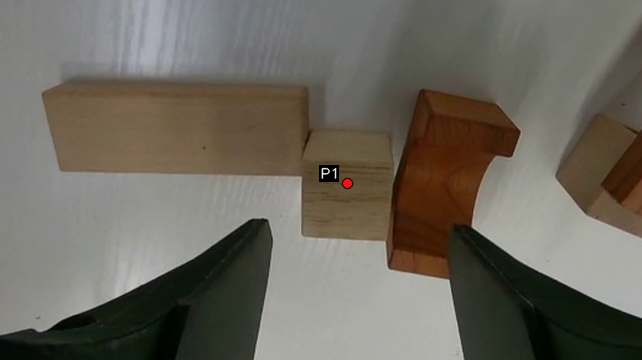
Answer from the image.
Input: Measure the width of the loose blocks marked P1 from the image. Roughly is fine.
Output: Around 3 centimetres across.
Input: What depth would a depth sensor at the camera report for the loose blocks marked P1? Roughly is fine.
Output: That's 16 centimetres.
